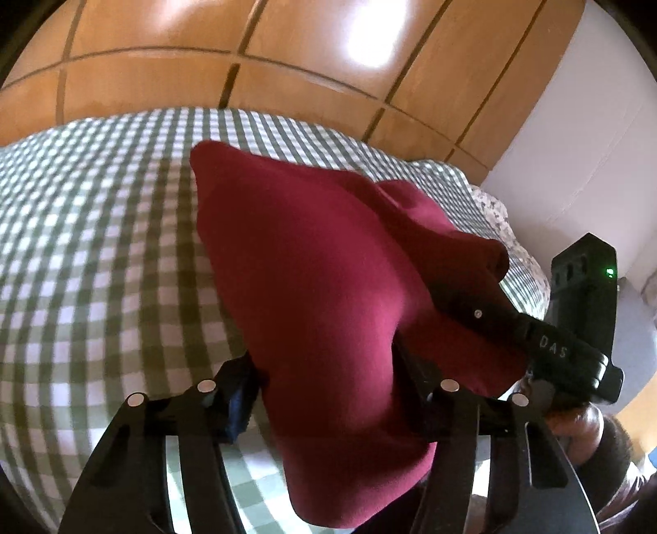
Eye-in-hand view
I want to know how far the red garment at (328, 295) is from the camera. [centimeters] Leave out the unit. 9.8
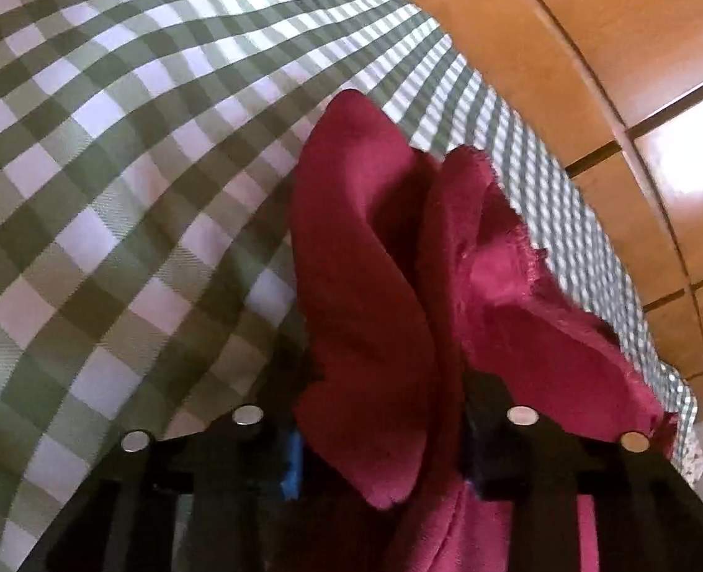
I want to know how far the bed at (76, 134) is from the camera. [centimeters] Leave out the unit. 8.9
